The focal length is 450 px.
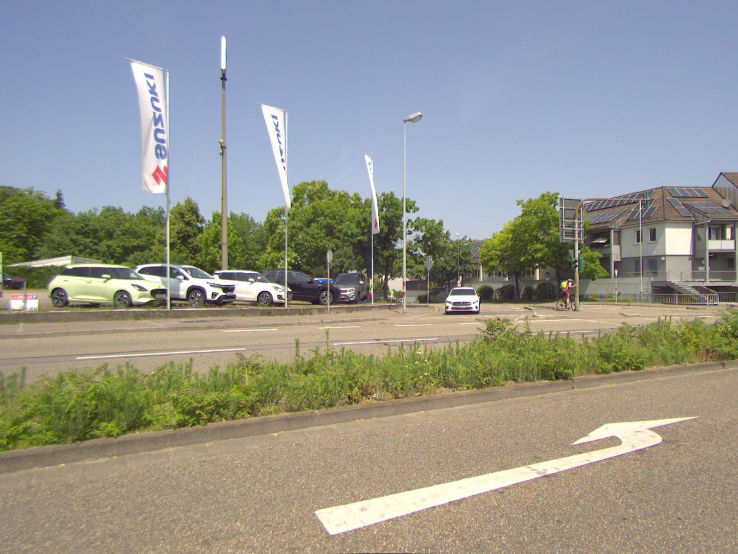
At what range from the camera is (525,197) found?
175 ft

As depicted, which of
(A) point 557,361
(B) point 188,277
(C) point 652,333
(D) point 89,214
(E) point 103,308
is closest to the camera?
(A) point 557,361

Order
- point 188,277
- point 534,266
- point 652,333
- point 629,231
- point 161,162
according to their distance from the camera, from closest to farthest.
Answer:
1. point 652,333
2. point 161,162
3. point 188,277
4. point 629,231
5. point 534,266

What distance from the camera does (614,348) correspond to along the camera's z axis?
7278 mm

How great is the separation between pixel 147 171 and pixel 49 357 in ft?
28.2

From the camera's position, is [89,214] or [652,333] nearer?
[652,333]

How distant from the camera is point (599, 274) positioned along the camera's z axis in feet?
159

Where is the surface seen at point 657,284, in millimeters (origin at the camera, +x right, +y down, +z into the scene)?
(28036, 701, 43130)

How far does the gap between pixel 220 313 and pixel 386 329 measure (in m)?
6.53

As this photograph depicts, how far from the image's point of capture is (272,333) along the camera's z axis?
12.0m

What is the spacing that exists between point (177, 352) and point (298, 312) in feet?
32.6

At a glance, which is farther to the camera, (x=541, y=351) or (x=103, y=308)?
(x=103, y=308)

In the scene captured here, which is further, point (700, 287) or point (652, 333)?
point (700, 287)

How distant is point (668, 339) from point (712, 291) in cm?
3817

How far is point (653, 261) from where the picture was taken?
4400cm

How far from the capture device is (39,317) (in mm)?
13206

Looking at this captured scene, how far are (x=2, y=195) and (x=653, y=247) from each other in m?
85.1

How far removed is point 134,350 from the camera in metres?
8.98

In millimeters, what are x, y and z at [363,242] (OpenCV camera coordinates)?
(-370, -2223, 30675)

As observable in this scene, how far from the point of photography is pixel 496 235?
53.9 meters

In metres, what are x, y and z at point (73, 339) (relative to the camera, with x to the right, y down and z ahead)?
(-6.45, 1.30, 10.15)

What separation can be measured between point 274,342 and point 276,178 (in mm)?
9271

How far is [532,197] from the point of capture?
172 feet
